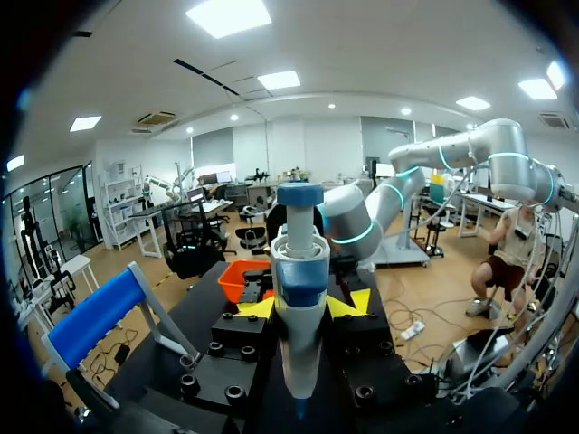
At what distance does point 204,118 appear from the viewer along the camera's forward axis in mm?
3622

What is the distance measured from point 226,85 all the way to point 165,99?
1122mm

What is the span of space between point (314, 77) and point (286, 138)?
2512 mm

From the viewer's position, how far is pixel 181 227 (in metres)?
1.851

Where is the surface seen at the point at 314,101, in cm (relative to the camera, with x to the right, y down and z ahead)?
(34.0, -262.3, 344.0)

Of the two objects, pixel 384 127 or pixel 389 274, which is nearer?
pixel 389 274

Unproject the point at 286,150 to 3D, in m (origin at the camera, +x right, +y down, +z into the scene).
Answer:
(-0.326, -2.061, 4.976)

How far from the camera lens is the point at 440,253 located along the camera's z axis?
2130 millimetres

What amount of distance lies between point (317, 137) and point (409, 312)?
4.688 metres

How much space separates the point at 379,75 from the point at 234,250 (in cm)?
356.1

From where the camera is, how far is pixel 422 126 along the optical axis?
169.31 inches

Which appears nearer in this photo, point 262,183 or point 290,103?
point 290,103

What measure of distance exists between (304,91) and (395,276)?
3.500m

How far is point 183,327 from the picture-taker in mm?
445

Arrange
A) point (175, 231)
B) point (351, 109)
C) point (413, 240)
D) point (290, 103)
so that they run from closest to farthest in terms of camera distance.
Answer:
point (175, 231) → point (413, 240) → point (290, 103) → point (351, 109)

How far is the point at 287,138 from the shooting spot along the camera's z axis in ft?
15.983

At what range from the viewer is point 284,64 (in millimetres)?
1966

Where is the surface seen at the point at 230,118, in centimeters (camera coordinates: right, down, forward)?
(-171.8, -270.3, 409.6)

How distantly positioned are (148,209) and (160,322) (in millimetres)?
3177

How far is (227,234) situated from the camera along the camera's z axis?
329.5cm

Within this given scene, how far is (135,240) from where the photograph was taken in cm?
322.1

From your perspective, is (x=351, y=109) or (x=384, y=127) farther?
(x=384, y=127)

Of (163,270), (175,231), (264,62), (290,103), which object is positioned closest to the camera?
(175,231)
